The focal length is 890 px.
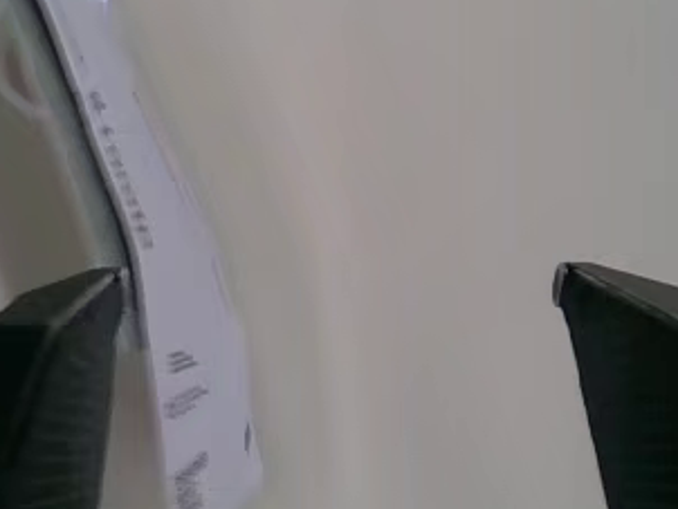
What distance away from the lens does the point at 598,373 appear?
9.9 cm

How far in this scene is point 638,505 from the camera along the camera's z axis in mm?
87

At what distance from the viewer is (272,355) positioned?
7.55 inches

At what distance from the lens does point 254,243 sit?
19.7 centimetres

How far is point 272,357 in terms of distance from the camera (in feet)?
0.628

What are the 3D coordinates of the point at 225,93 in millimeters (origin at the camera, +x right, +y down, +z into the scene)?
(-26, -37, 202)

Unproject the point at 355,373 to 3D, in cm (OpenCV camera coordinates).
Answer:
(0.3, 2.6, 19.5)

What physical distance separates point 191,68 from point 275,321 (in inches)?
2.42

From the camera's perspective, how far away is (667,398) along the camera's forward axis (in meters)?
0.080

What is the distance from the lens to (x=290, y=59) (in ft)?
0.686

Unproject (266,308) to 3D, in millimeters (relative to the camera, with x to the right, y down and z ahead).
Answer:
(-16, 12, 194)

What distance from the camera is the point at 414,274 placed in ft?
0.672

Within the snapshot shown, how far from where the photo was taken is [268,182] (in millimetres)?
201
